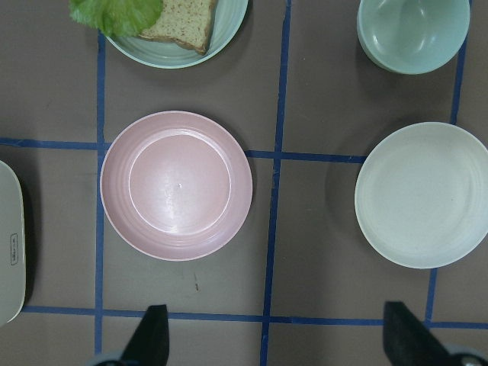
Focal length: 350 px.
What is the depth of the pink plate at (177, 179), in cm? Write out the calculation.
True size: about 20.4 cm
Edge pixels: (101, 186), (252, 186)
Size in the image = 252 - 101 = 151 px
Distance = focal length * true size / size in the image = 350 * 20.4 / 151 = 47.3 cm
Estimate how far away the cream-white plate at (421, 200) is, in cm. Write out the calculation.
True size: about 20.0 cm
Edge pixels: (421, 123), (421, 268)
Size in the image = 268 - 123 = 145 px
Distance = focal length * true size / size in the image = 350 * 20.0 / 145 = 48.3 cm
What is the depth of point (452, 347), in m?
0.54
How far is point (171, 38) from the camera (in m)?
0.45
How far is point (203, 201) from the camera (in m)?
0.50
